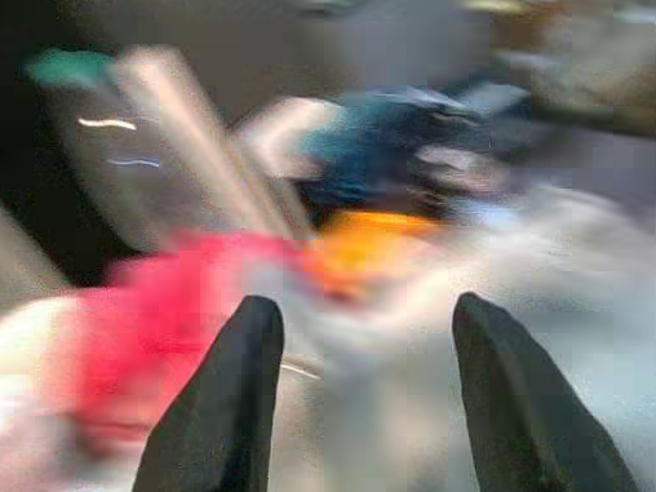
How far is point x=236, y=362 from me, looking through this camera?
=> 0.076 meters
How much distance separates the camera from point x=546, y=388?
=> 0.074 meters
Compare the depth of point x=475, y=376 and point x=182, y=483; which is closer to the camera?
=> Point x=182, y=483
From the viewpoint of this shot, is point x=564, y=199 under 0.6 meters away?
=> Yes
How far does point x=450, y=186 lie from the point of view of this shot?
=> 0.503 meters
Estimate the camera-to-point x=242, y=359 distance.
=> 0.077 meters
